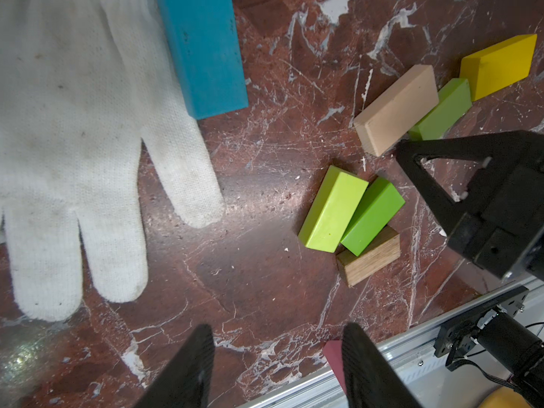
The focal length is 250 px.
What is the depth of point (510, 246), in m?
0.110
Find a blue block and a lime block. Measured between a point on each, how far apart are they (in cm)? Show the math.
Blue block: pixel (199, 41), depth: about 11.3 cm
Lime block: pixel (332, 210), depth: about 18.7 cm
Difference in the image plane: about 10.6 cm
Depth difference = 18.7 - 11.3 = 7.4 cm
Distance = sqrt(difference in the image plane^2 + depth difference^2) = sqrt(10.6^2 + 7.4^2) = 12.9 cm
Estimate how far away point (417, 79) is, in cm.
16.9
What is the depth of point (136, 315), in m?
0.177
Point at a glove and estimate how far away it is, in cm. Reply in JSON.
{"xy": [35, 126], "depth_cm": 11.2}
